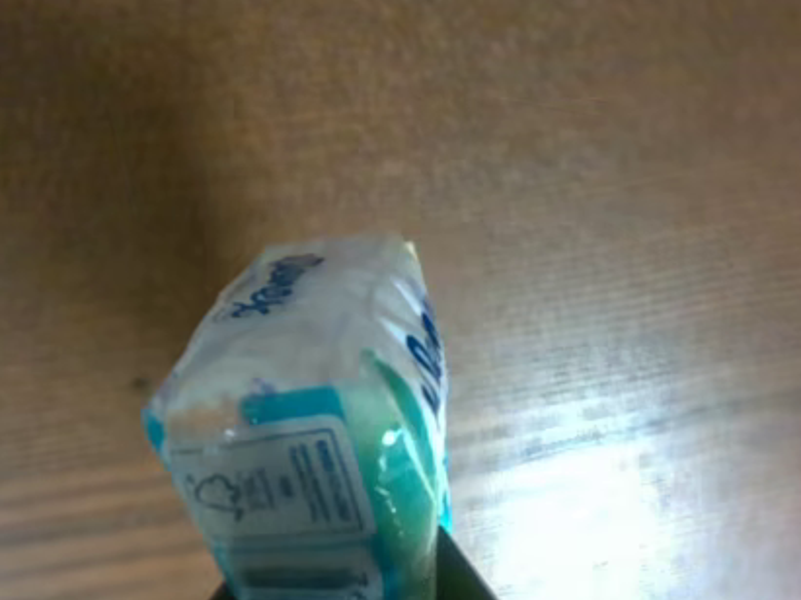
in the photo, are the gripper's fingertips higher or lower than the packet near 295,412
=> lower
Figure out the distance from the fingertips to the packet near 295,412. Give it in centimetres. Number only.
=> 4.7
